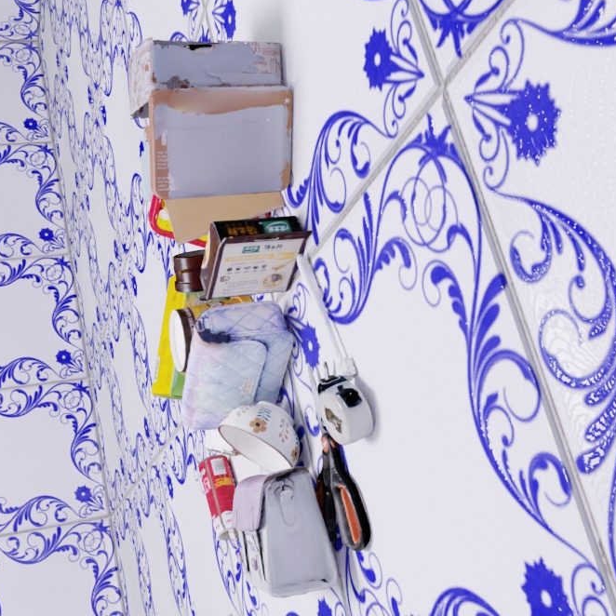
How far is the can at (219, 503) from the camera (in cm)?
142.2
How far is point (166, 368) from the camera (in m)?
1.362
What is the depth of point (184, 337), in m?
1.211
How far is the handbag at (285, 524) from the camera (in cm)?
108.0
